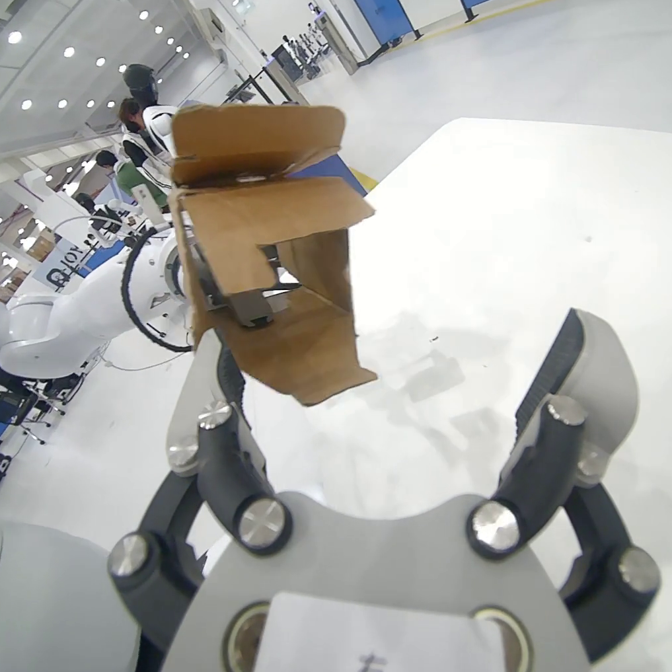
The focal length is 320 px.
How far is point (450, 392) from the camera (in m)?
0.345
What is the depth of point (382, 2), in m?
4.396
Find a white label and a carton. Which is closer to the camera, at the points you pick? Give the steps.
White label: at (308, 636), depth ≈ 4.3 cm
Carton: at (234, 197), depth ≈ 13.5 cm
Compare the depths: 4.3 < 13.5
Closer to the camera: white label
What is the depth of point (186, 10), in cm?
501.0
